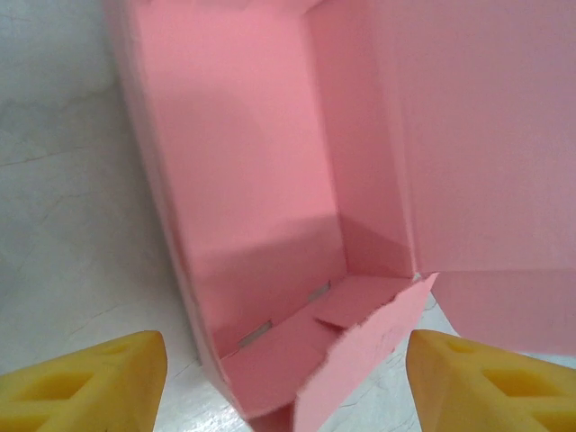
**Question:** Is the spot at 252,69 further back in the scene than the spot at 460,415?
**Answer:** Yes

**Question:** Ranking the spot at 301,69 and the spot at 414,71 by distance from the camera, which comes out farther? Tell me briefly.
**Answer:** I think the spot at 301,69.

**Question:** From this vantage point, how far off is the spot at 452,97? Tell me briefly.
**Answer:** About 5.7 inches.

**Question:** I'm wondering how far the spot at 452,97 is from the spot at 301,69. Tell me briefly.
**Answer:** Roughly 3.0 inches.

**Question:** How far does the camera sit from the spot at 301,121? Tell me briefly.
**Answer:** 7.2 inches from the camera.

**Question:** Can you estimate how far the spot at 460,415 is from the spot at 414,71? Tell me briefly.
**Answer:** approx 5.2 inches

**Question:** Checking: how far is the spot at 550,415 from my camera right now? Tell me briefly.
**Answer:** It's about 2.3 inches away.

